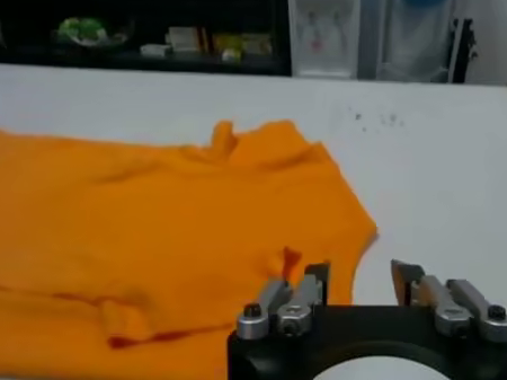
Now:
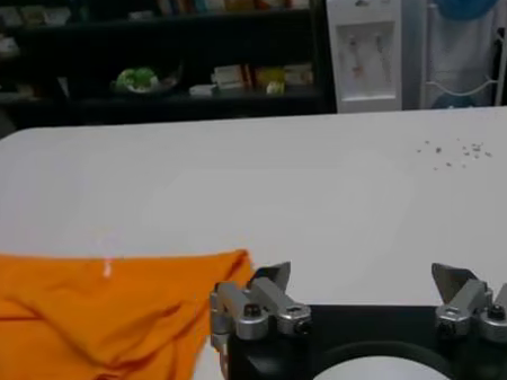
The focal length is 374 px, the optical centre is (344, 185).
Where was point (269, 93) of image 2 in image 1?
[225, 59]
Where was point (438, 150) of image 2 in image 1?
[359, 116]
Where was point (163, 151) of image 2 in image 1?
[91, 97]
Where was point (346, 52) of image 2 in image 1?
[304, 25]
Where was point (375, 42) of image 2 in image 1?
[333, 18]
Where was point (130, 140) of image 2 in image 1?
[56, 83]
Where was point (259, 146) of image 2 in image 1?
[190, 99]
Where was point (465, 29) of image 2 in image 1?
[424, 17]
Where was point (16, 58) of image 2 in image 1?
out of view
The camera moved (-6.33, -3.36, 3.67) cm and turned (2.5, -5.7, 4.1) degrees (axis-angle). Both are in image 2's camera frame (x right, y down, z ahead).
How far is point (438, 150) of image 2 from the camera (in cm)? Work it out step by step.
Match in image 1: (359, 116)
Lens distortion: small
Corrected for the turn = (359, 116) rotated by (-2.5, 5.7, -4.1) degrees = (392, 130)
Disparity in x = 392 - 438 = -46 px
Pixels from centre = 392 - 344 = 48 px
Depth = (focal length · move right - pixels from centre · move ahead) / disparity = (374 · (-6.33) - 48 · 3.67) / (-46) = (-2367.42 - 176.16) / (-46) = -2543.58 / (-46) = 55.3 cm
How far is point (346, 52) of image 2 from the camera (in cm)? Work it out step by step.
Match in image 1: (304, 25)
Lens distortion: small
Corrected for the turn = (304, 25) rotated by (-2.5, 5.7, -4.1) degrees = (331, 47)
Disparity in x = 331 - 346 = -15 px
Pixels from centre = 331 - 344 = -13 px
Depth = (focal length · move right - pixels from centre · move ahead) / disparity = (374 · (-6.33) - (-13) · 3.67) / (-15) = (-2367.42 - (-47.71)) / (-15) = -2319.71 / (-15) = 154.6 cm
